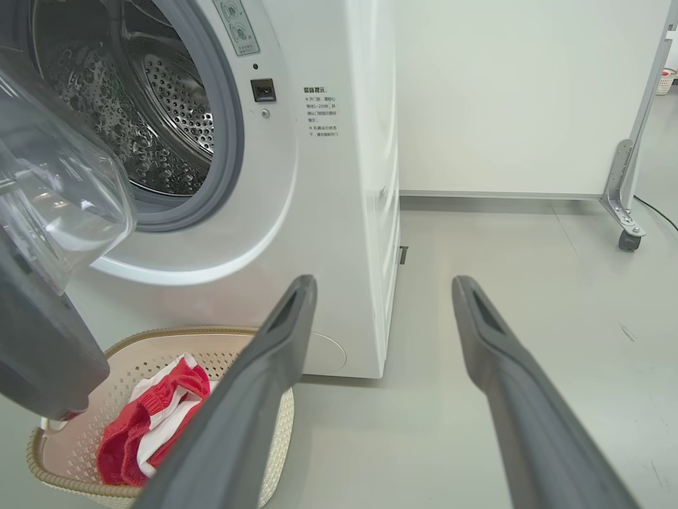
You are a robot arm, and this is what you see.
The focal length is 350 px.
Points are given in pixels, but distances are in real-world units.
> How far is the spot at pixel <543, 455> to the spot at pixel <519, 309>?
0.718 m
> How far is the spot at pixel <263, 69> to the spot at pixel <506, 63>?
0.678 m
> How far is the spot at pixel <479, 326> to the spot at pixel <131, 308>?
0.590 m
